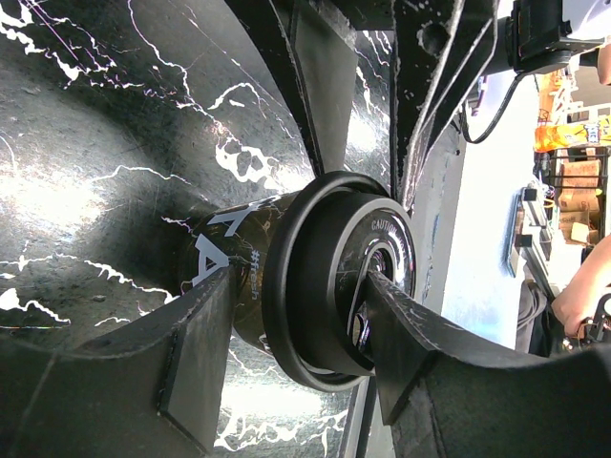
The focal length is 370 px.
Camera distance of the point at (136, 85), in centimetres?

18 centimetres

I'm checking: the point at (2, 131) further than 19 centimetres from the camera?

no

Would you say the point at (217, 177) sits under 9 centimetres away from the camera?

no

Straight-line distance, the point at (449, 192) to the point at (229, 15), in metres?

0.35 metres

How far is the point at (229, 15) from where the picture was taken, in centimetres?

22 centimetres

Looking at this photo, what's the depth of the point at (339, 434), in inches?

12 inches

